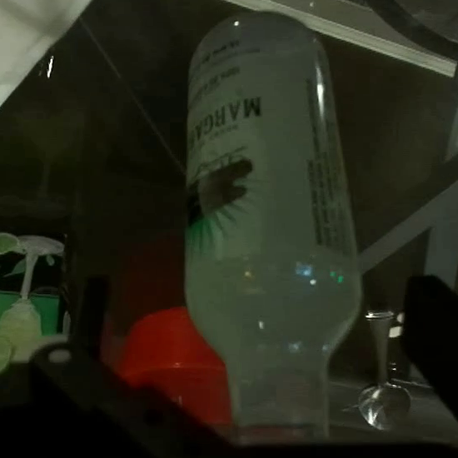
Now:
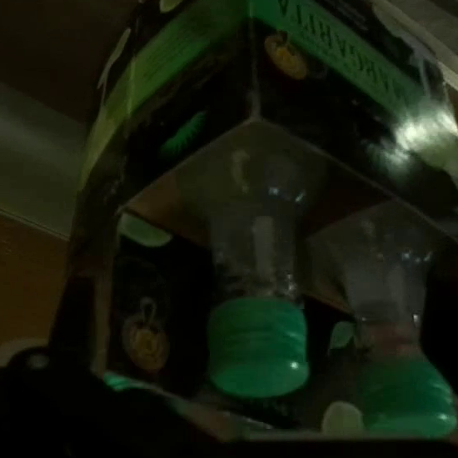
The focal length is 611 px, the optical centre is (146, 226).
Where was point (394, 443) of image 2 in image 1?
on the gripper
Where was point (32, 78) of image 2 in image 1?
out of view
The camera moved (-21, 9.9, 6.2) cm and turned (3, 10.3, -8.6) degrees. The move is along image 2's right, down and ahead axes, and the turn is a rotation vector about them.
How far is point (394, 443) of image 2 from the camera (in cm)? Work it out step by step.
Match in image 1: it moves with the camera, so can't triangulate
Depth ≈ 9.5 cm
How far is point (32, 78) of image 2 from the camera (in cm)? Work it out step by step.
Match in image 1: out of view, so can't triangulate
Depth ≈ 31.5 cm
